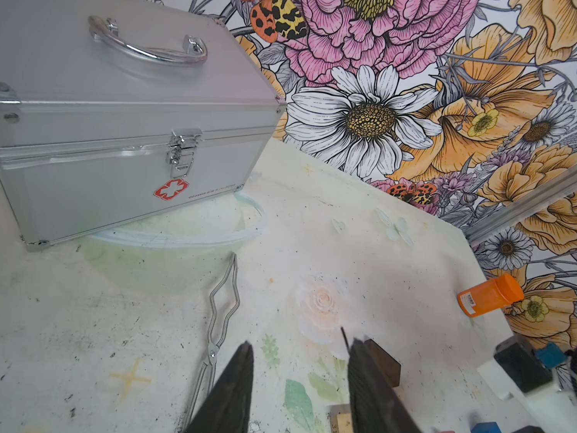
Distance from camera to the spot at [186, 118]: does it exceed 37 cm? no
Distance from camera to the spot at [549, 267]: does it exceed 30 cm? yes
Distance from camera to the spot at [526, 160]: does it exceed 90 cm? no
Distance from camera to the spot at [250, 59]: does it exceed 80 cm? no
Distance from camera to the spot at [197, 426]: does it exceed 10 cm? no
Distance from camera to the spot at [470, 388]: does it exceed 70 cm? no
